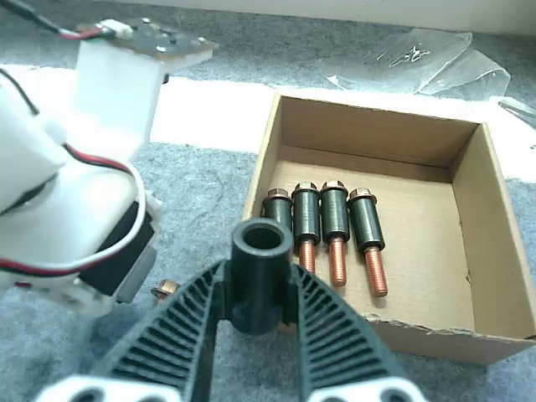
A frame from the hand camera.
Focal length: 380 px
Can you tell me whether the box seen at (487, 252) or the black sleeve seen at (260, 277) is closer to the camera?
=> The black sleeve.
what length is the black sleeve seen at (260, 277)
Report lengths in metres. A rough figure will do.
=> 0.04 m.
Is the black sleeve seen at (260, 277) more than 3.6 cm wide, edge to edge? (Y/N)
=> N.
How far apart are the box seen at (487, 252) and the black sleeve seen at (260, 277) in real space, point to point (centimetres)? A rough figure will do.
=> 18 cm.
